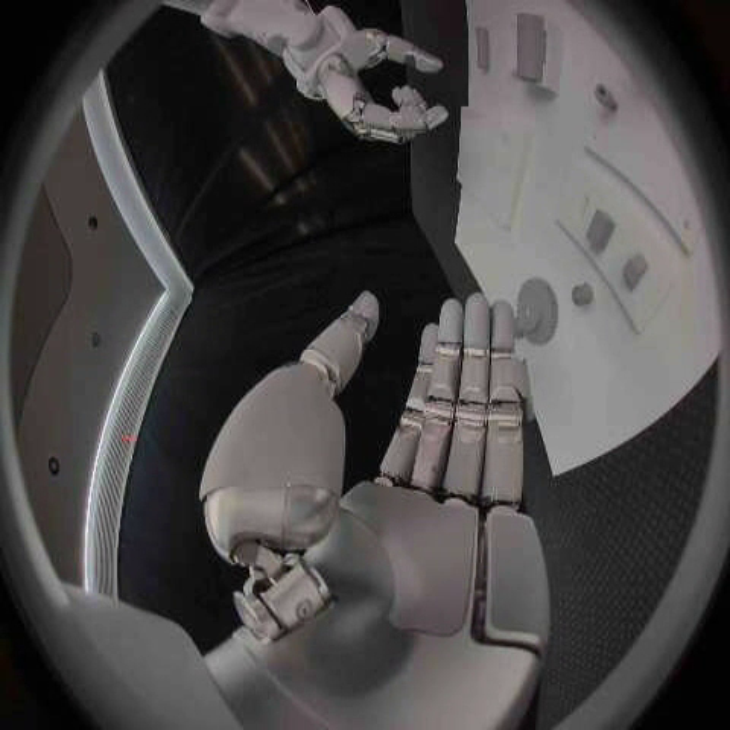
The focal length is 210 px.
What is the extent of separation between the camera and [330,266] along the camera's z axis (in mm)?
1399

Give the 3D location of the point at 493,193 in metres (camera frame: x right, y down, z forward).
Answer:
(0.158, -0.176, 0.201)

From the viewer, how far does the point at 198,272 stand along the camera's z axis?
1811mm

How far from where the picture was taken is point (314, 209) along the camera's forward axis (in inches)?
52.10

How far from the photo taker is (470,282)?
1.065 feet

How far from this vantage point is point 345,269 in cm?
134.2

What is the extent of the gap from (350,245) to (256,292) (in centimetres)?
83.1

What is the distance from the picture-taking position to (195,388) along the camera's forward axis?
130.1cm

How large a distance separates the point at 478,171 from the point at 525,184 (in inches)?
3.37

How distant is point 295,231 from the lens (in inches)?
59.33

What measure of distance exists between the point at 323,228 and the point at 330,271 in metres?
0.37

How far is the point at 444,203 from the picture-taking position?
334 millimetres

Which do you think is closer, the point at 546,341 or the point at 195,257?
the point at 546,341

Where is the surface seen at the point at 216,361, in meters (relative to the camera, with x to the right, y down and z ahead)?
(-1.148, -0.039, 1.343)

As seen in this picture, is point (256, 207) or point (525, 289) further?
point (256, 207)

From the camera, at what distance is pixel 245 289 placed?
1.62 metres

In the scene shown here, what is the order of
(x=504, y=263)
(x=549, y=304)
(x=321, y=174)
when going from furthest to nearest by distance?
(x=321, y=174), (x=504, y=263), (x=549, y=304)

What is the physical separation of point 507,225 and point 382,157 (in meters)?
1.17

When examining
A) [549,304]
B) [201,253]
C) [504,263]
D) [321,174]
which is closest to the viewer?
[549,304]

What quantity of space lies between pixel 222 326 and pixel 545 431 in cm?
197.4

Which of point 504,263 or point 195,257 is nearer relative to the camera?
point 504,263

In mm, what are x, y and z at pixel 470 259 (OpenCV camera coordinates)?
(170, -144, 306)

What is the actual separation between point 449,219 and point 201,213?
1.89 metres
